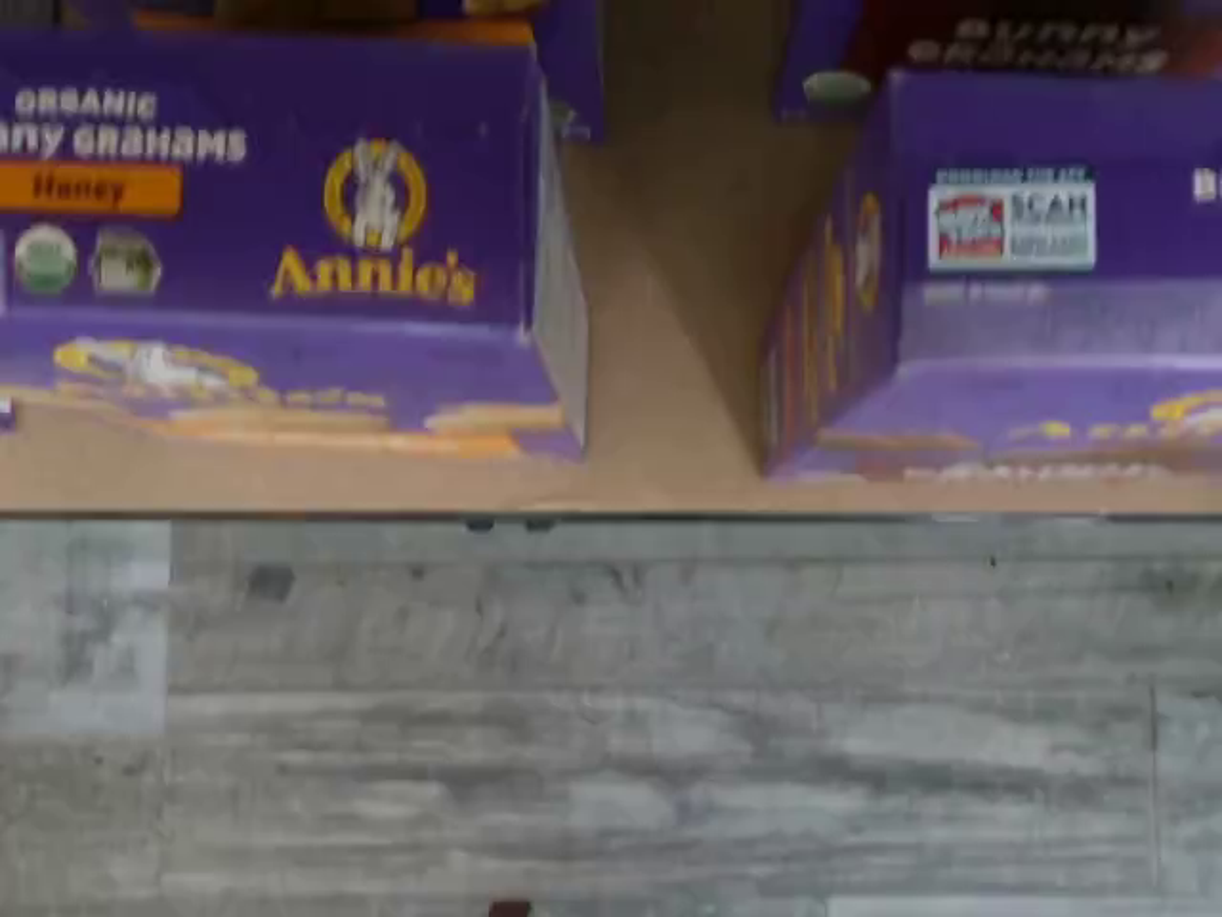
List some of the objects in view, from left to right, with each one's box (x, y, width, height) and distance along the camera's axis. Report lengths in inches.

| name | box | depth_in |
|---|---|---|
| purple cracker box | [0, 31, 588, 426] | 7.0 |
| purple cracker box | [69, 0, 536, 141] | 12.2 |
| purple cracker box | [762, 73, 460, 405] | 6.9 |

